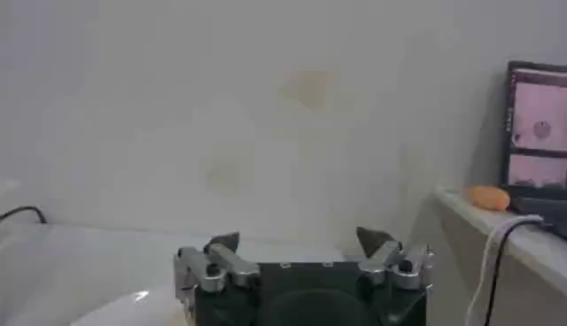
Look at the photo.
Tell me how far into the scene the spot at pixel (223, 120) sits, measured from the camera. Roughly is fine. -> Its depth is about 57 centimetres.
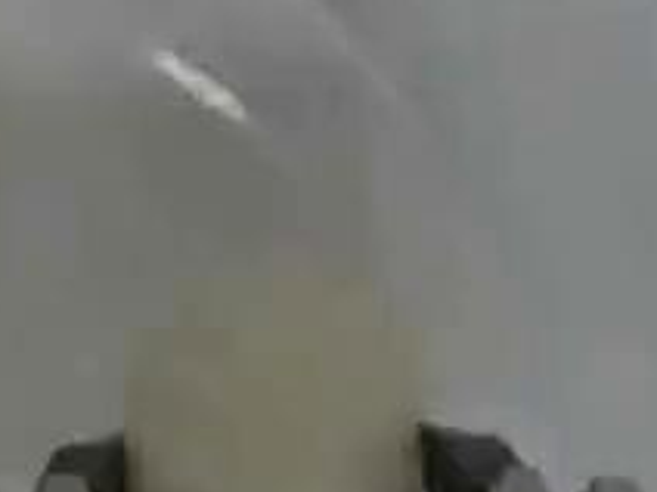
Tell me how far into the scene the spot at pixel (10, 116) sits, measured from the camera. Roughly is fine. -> Its depth is about 24 centimetres.
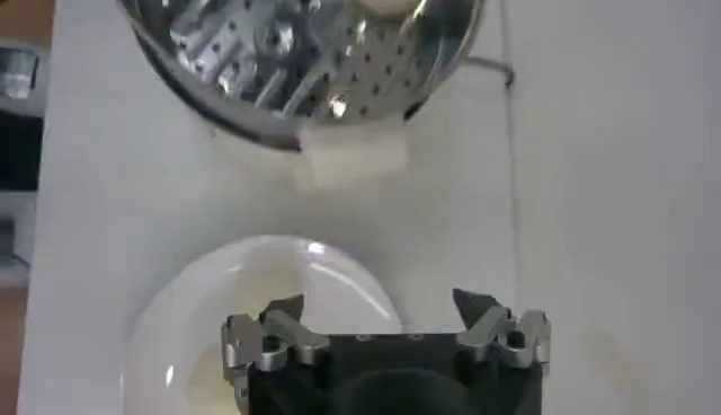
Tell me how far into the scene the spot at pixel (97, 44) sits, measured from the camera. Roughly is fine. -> Its depth is about 43 centimetres.
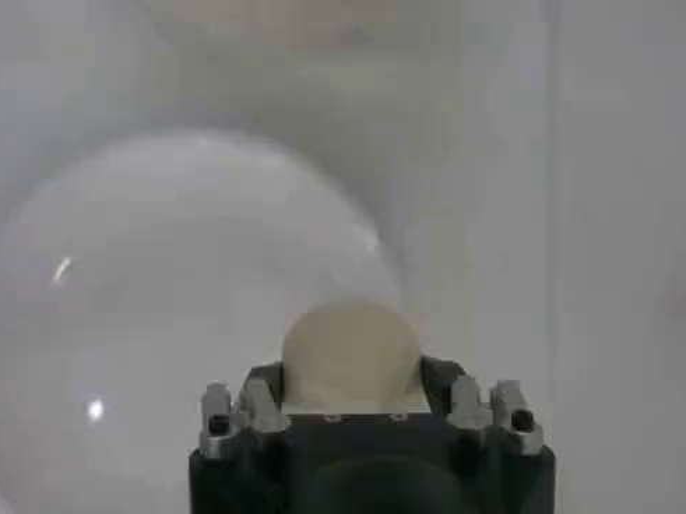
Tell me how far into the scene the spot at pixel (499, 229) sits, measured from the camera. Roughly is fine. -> Its depth is about 45 centimetres.
